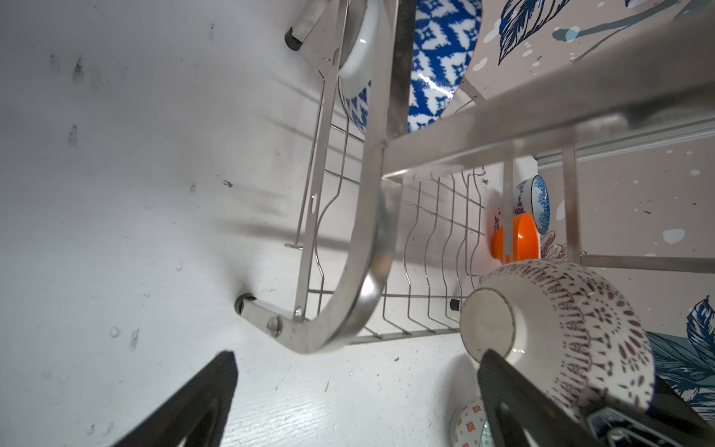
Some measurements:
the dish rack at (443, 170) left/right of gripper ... Right.
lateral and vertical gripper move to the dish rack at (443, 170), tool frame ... Right by 1.3 in; up by 2.4 in.
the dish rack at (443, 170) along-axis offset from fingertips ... 1.0 in.
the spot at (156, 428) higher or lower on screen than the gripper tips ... Lower.
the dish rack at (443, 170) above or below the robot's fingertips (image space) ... Above.
